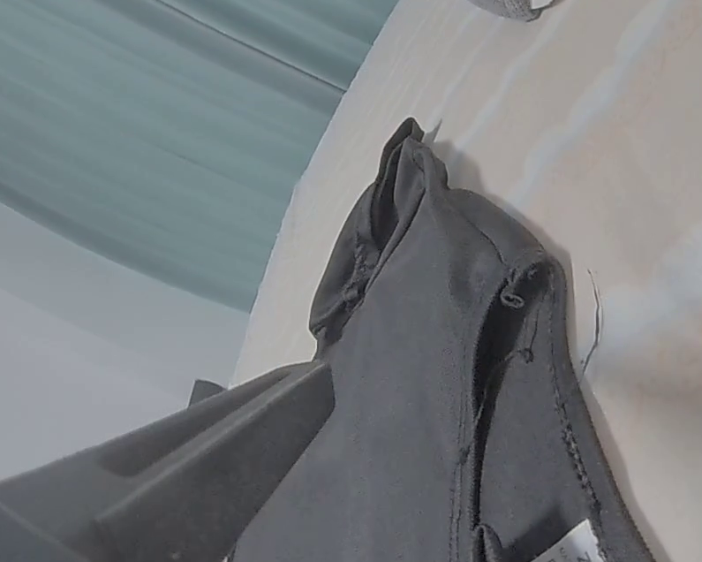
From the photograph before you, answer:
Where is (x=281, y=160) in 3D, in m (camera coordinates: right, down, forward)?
(-0.311, -0.493, 1.987)

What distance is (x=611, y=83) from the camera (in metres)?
0.126

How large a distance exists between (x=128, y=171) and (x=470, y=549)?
2.349m

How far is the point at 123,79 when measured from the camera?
1.792m

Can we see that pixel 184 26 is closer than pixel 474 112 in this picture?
No

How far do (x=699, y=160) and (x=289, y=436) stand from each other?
11.0cm

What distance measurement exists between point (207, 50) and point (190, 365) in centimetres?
164.0

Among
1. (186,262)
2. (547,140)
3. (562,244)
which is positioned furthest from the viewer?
(186,262)

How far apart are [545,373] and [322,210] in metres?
0.613

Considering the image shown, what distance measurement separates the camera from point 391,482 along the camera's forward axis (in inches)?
7.90

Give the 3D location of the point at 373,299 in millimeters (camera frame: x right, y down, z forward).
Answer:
(13, 11, 285)

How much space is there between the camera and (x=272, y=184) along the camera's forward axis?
2098 millimetres

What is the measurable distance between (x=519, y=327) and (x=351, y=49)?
5.370ft

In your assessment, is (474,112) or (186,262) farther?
(186,262)

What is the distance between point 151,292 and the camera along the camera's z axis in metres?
2.677

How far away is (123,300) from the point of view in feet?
8.522

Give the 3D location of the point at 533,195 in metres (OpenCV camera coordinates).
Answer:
(0.066, -0.030, 0.158)

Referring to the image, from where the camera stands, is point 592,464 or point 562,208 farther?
point 562,208

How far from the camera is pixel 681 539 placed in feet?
0.243

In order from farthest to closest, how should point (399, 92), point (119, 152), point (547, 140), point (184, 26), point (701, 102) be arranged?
point (119, 152) > point (184, 26) > point (399, 92) > point (547, 140) > point (701, 102)

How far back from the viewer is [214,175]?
2100 mm

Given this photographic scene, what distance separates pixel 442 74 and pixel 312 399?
0.304 meters

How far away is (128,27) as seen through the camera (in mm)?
1612
